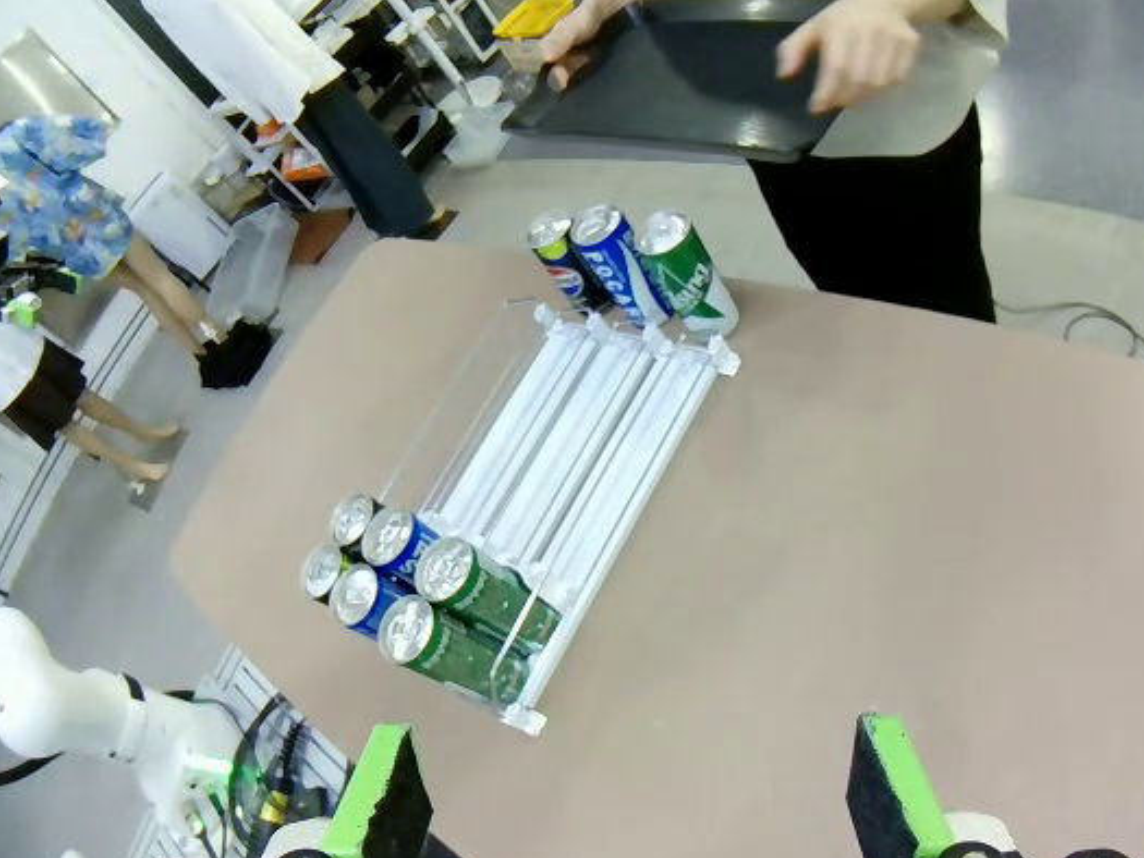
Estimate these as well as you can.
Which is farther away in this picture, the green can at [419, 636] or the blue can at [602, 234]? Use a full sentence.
In terms of distance to the camera, between the green can at [419, 636] and the blue can at [602, 234] the larger belongs to the blue can.
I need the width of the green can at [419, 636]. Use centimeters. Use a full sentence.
The real width of the green can at [419, 636] is roughly 4.5 centimeters.
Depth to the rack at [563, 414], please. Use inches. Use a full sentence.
Seen from the camera, the rack at [563, 414] lies at a depth of 30.7 inches.
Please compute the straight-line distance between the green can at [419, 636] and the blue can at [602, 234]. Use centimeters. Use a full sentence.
Between the green can at [419, 636] and the blue can at [602, 234], the distance is 38.5 centimeters.
